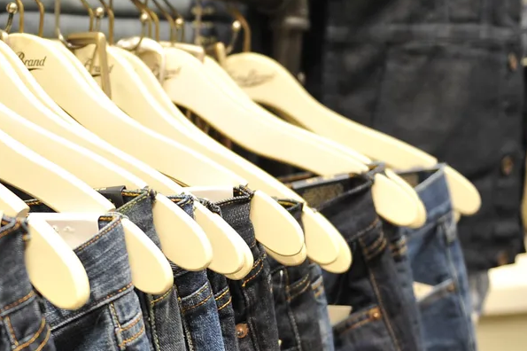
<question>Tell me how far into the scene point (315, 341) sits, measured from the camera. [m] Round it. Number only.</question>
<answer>1.3</answer>
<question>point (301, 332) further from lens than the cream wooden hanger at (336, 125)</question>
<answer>Nope.</answer>
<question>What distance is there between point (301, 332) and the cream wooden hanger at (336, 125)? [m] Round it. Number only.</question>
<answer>0.4</answer>
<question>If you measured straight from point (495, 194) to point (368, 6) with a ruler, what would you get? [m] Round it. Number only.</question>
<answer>0.3</answer>
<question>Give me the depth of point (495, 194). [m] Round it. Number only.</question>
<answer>1.9</answer>
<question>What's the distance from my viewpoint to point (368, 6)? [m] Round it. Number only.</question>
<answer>1.9</answer>
